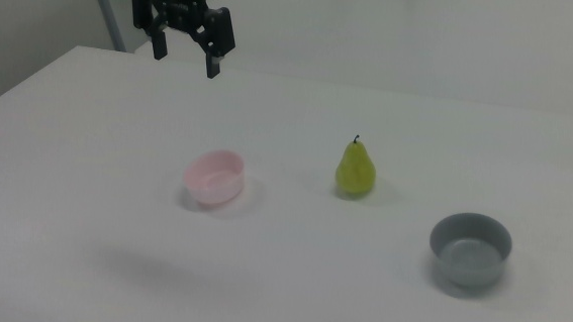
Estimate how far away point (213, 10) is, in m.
0.792
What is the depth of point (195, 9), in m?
0.790
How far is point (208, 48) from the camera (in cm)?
81.5
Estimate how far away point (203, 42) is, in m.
0.814
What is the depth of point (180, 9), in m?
0.803
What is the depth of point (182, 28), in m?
0.820
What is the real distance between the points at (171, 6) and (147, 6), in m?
0.052
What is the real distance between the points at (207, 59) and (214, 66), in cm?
1.4
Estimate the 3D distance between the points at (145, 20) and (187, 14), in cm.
9.4
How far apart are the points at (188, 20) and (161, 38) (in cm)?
8.7
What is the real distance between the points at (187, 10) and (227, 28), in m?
0.057
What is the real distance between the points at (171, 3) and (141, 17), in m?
0.093
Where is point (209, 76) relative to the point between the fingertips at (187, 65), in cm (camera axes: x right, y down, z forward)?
3.6, 1.7, -2.7
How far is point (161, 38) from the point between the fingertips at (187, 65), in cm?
5.2
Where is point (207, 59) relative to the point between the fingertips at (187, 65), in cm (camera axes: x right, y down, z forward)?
3.7, -0.5, -4.3
